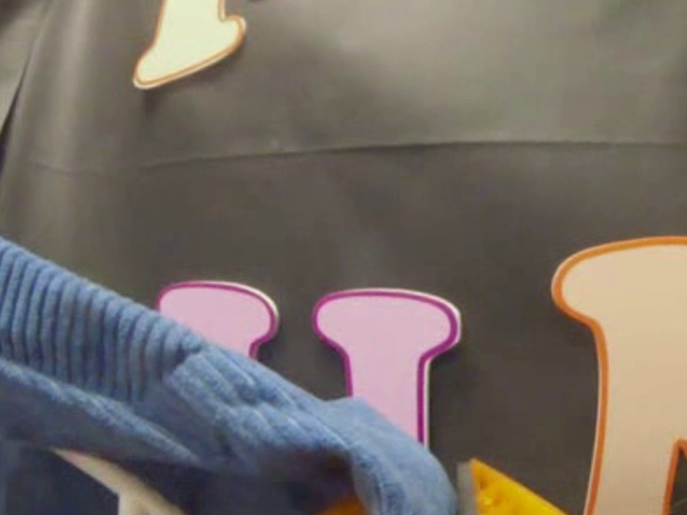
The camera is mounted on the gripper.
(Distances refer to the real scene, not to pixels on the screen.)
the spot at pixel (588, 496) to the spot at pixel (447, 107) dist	372 millimetres
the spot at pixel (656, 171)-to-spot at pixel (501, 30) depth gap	84 millimetres
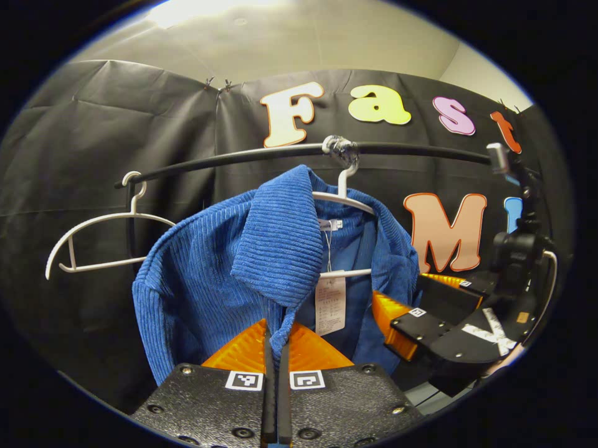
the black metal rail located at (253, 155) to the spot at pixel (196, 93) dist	739 millimetres
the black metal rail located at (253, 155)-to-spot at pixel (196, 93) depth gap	359 millimetres
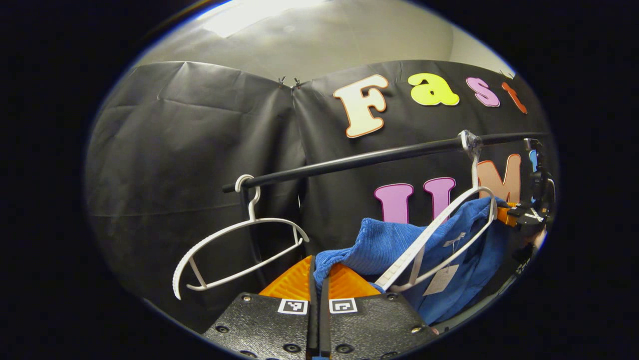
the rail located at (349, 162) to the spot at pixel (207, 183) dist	348 millimetres
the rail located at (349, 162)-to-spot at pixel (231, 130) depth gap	242 millimetres
